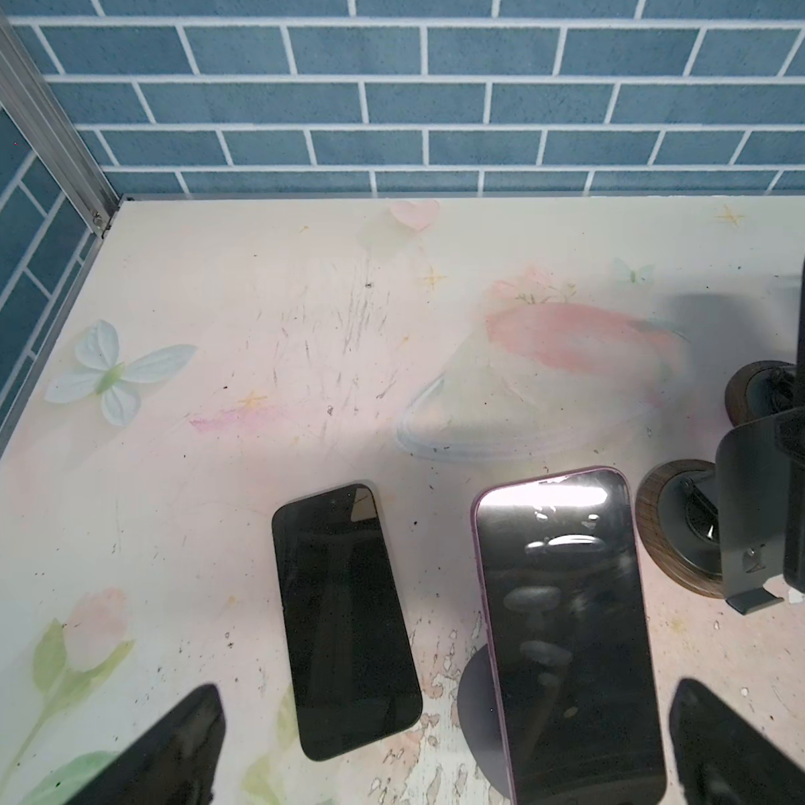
Prompt: Seen from the camera, does reaching the purple-edged phone seen at (569, 652) from its right put the hand between the black phone seen at (359, 700) and the purple-edged phone seen at (569, 652)?
Response: no

Prompt: From the camera's view, does the purple-edged phone seen at (569, 652) add to the count of things on the gripper's left side?
Response: no

